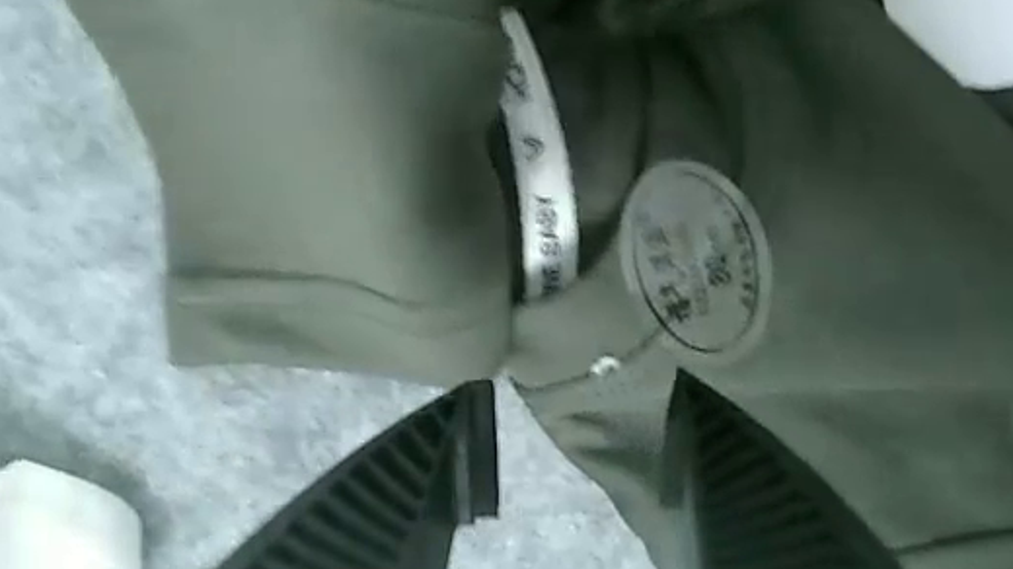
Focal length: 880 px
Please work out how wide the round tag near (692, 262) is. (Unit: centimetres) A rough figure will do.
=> around 3 cm
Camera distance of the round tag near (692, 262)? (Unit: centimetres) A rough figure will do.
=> around 17 cm
